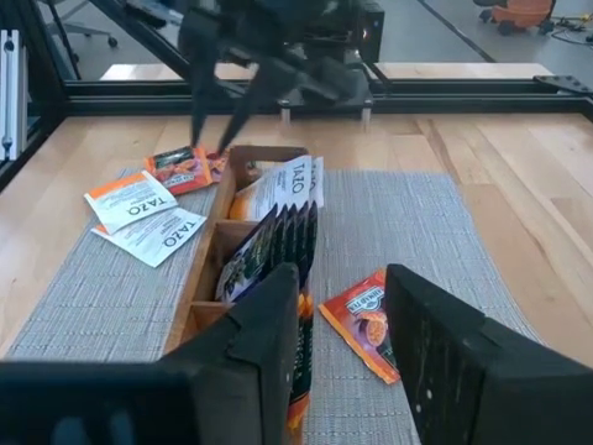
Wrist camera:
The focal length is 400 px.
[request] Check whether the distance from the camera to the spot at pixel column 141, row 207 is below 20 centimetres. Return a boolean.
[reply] false
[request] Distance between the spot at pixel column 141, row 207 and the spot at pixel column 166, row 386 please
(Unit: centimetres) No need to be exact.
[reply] approximately 38 centimetres
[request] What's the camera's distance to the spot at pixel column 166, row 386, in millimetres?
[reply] approximately 36 millimetres
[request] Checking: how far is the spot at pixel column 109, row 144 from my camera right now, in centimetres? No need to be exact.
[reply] approximately 49 centimetres
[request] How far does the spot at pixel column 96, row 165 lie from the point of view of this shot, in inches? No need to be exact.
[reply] approximately 18 inches
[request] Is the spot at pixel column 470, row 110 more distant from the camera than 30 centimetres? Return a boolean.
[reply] true
